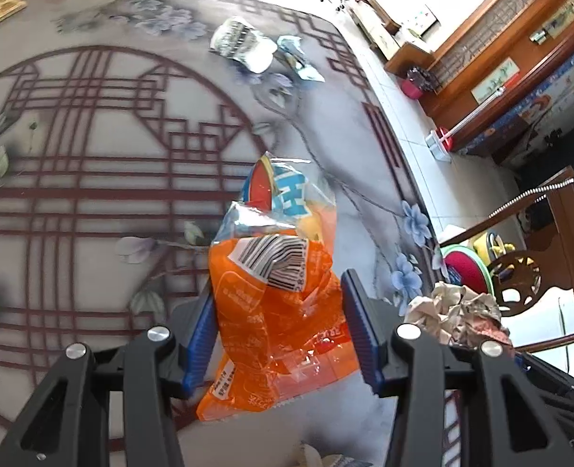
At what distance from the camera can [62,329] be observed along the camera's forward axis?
167 mm

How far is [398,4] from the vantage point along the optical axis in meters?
2.35

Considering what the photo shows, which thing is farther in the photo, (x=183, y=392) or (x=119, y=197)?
(x=119, y=197)

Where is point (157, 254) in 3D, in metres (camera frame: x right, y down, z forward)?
(-0.106, 0.019, 0.224)

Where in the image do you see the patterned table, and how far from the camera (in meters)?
[73, 190], 0.205 meters

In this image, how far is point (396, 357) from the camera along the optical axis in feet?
0.24

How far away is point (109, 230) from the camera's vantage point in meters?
0.21

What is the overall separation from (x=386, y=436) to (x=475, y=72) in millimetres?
2517

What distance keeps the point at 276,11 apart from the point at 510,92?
81.16 inches

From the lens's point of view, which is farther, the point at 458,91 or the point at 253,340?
the point at 458,91

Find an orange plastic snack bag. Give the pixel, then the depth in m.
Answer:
(273, 285), 0.102 m

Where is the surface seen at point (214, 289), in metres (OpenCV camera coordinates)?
(-0.026, 0.021, 0.103)

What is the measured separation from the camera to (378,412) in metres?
0.25

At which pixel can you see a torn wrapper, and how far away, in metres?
(299,59), 0.376 metres

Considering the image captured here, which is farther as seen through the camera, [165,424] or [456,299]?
[456,299]

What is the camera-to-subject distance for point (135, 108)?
0.26m

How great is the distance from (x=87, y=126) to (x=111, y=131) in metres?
0.03

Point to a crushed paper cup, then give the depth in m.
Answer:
[244, 43], 0.318 m

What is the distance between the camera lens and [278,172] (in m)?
0.14

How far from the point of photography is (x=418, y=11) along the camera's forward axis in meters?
2.11

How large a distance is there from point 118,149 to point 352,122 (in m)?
0.32
